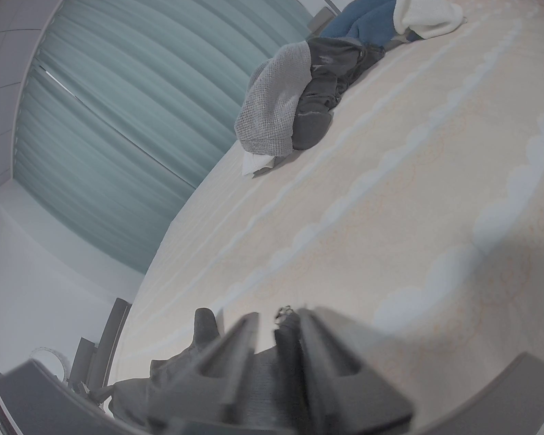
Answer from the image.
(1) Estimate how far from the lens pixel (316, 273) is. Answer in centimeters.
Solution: 10.4 cm
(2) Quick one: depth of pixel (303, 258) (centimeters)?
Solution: 11.9 cm
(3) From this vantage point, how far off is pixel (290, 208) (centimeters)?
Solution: 16.5 cm
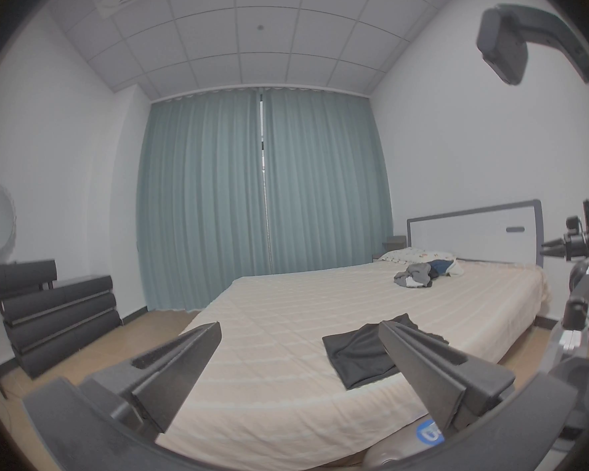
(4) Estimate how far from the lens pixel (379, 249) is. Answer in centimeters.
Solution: 217.0 cm
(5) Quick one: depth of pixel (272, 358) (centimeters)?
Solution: 40.8 cm
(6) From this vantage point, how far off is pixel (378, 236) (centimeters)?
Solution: 217.0 cm
